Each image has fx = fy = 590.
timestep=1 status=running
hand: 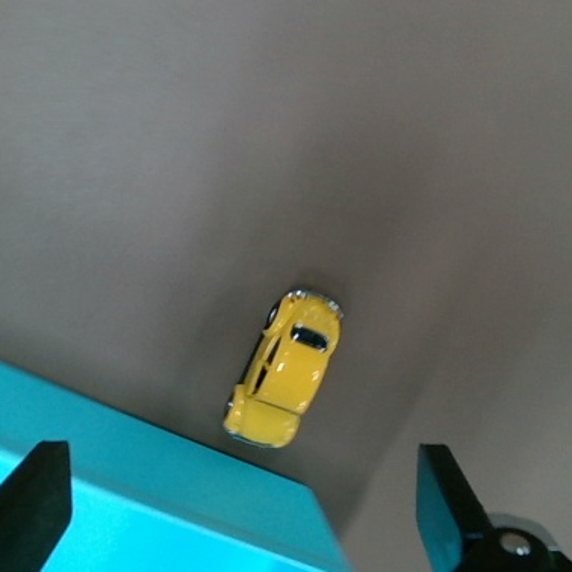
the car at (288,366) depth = 14.3 in
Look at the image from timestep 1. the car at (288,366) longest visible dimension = 4.2 in
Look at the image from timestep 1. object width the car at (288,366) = 1.8 in
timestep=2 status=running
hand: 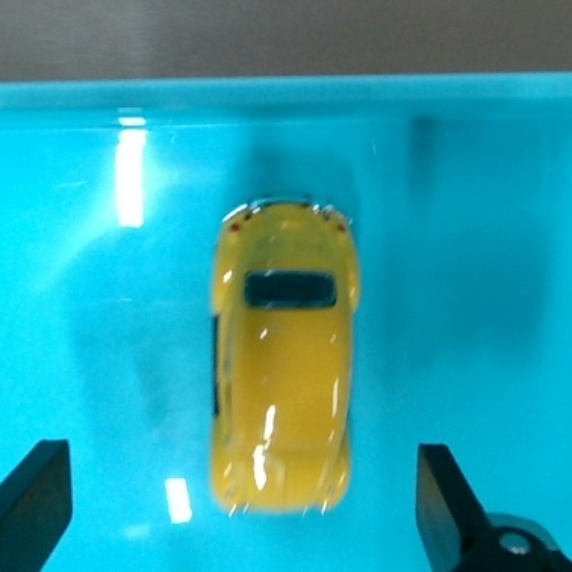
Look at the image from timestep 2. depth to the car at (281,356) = 6.1 in
